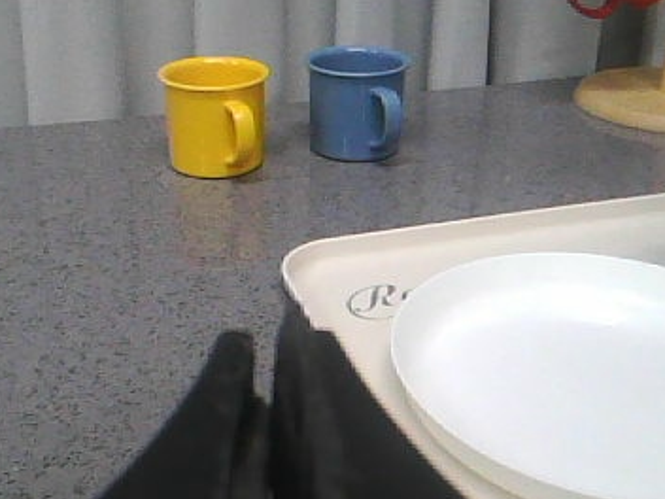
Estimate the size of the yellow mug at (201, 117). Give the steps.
Physical span: about 6.8 cm
Opposite edges: (167, 117), (263, 117)
Apparent span = 263 - 167 = 96 px
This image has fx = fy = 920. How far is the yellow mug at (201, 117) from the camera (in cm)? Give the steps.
Distance = focal length * physical span / apparent span = 920 * 6.8 / 96 = 65.2 cm
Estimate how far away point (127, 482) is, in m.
0.081
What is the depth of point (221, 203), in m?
0.609
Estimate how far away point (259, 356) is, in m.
0.440
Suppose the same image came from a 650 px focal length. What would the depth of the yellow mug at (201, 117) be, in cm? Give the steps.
Distance = focal length * physical span / apparent span = 650 * 6.8 / 96 = 46.0 cm
